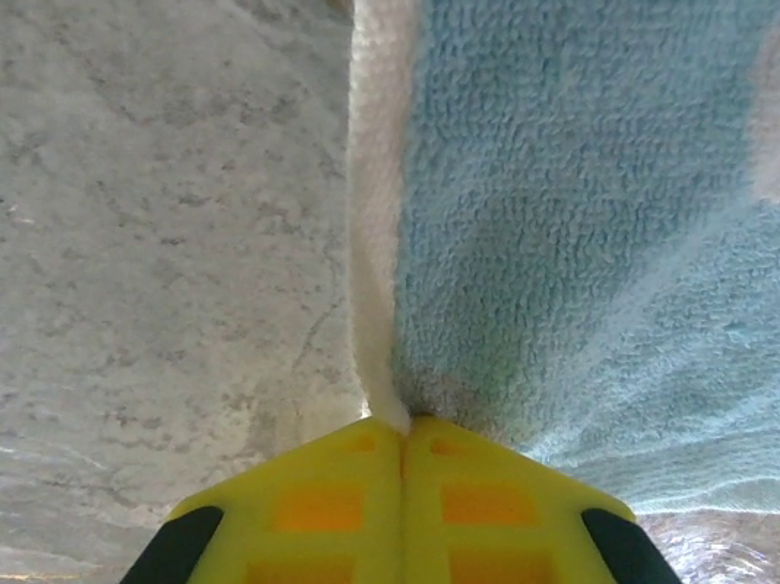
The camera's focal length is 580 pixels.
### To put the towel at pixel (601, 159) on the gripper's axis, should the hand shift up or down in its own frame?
Up.

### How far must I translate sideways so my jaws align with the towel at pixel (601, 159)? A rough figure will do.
Right 0.03 m.

